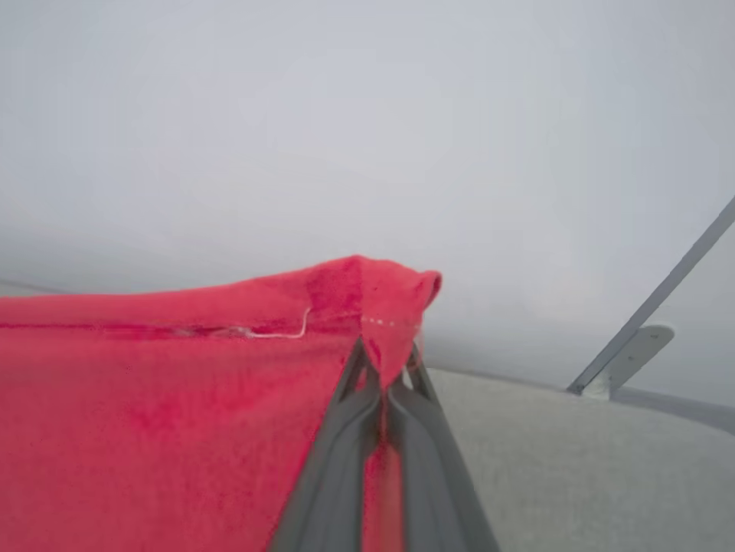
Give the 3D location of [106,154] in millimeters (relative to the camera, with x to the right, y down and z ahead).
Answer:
(-249, -116, 357)

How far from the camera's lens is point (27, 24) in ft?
0.892

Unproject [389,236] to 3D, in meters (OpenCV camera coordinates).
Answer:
(0.022, -0.040, 0.380)

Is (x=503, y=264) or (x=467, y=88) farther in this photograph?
(x=503, y=264)

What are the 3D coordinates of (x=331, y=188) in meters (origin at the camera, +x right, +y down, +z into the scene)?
(-0.033, -0.080, 0.348)

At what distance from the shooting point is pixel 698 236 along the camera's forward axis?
12.63 inches

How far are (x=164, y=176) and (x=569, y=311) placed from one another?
17.54 inches

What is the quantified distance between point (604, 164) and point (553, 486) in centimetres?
23.4

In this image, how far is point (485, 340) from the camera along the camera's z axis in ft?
1.485

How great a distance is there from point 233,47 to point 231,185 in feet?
0.423

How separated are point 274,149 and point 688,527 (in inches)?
15.92

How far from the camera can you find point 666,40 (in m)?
0.216

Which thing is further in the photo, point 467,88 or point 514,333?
point 514,333

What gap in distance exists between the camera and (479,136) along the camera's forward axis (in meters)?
0.283

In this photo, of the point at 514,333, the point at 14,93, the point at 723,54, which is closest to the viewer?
the point at 723,54

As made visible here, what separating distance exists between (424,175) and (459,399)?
0.597 ft

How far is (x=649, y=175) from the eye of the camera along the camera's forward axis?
0.284 metres

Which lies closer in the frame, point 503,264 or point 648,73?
point 648,73

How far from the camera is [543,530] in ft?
0.730

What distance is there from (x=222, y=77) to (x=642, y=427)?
40.7 cm

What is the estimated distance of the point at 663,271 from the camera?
0.351 metres

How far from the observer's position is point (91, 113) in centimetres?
32.8

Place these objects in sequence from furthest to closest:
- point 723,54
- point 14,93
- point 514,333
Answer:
point 514,333, point 14,93, point 723,54
